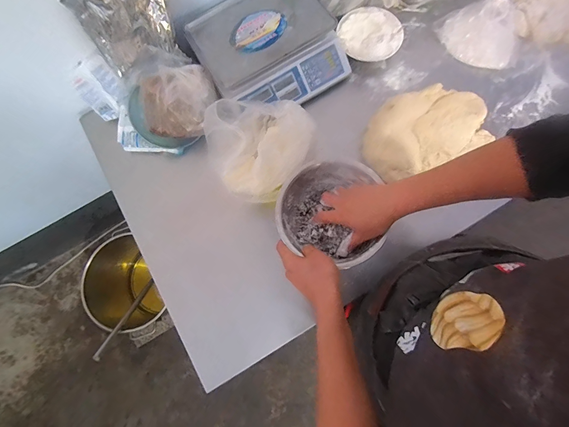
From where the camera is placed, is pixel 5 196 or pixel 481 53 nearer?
pixel 481 53

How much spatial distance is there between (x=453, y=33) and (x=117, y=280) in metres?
1.488

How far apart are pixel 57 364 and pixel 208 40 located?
1683 mm

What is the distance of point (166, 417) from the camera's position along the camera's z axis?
1467 millimetres

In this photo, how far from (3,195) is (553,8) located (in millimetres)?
2014

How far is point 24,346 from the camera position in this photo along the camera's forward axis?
1537mm

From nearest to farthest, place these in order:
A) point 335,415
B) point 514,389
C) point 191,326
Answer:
point 514,389 → point 335,415 → point 191,326

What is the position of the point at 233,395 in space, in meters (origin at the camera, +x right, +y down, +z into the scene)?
(-0.238, 0.827, 1.466)

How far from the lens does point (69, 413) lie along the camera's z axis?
1.510 m

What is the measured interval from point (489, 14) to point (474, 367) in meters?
0.893

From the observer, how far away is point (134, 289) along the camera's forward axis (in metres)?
1.370

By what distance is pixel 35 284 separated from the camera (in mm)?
1563

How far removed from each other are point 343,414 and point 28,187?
153.2cm

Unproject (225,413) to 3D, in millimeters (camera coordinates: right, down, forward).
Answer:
(-273, 912, 1469)

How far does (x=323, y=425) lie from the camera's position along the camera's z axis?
1.292ft

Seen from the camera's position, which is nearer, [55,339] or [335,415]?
[335,415]

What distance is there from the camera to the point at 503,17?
2.634 feet

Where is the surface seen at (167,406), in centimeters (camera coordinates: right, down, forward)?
(-54.1, 88.4, 146.5)

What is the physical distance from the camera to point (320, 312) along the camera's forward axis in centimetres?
47.9

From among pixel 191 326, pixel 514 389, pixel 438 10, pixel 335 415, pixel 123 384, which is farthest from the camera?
pixel 123 384

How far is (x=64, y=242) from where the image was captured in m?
1.548

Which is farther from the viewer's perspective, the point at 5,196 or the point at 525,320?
the point at 5,196

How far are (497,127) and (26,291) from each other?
212.7cm
